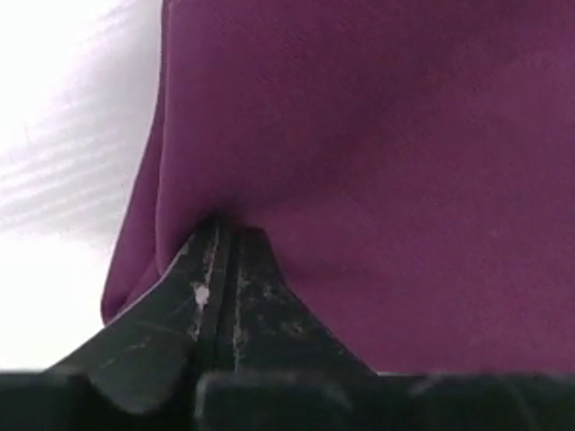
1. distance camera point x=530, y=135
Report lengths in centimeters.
18.9 centimeters
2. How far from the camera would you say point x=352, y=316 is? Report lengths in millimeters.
195 millimeters
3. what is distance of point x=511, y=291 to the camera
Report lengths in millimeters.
203 millimeters
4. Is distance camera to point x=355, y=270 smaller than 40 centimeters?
Yes
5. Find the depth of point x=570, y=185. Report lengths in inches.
7.7 inches
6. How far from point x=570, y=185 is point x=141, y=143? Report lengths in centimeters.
11.5 centimeters
